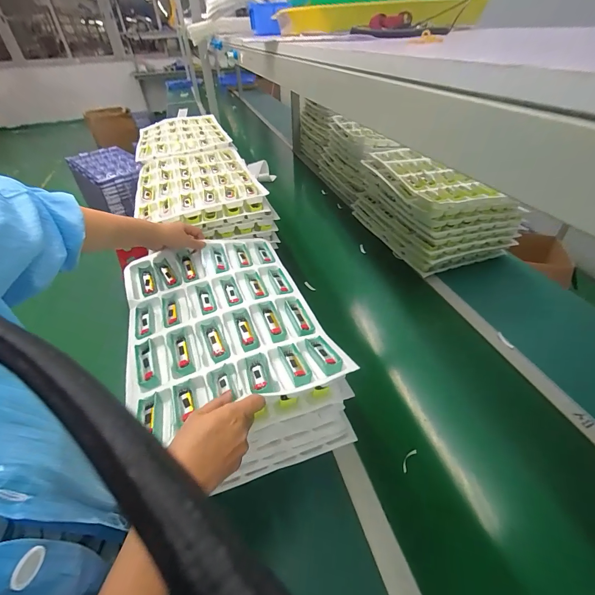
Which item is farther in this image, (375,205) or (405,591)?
(375,205)

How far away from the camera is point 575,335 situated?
848 mm

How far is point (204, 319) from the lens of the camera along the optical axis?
1.843 feet

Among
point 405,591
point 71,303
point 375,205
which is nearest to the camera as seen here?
point 405,591

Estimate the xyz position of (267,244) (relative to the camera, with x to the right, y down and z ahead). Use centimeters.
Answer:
(-7.0, -12.4, 74.0)

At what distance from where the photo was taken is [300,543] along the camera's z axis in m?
0.550

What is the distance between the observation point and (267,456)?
20.10 inches

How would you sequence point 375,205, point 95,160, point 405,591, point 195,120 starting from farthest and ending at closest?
point 95,160
point 195,120
point 375,205
point 405,591

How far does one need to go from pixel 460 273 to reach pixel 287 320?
0.771 m

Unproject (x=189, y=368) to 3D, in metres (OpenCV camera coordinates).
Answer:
(-0.169, 0.110, 0.490)

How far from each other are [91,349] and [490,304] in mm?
1192

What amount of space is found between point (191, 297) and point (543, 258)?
2043mm

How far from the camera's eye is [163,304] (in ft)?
1.956

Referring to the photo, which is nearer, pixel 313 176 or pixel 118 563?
pixel 118 563

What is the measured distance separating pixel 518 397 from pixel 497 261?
48.6 cm

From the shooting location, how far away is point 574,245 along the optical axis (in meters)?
1.727

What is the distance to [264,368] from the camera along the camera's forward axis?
0.471 meters

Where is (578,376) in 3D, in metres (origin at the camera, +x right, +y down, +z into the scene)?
(0.725, 0.205, 0.814)

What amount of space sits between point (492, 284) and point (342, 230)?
576 mm

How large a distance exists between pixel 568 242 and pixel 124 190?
2427 millimetres

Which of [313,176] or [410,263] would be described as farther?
[313,176]

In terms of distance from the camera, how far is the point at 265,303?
1.897 feet

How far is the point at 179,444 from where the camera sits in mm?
318
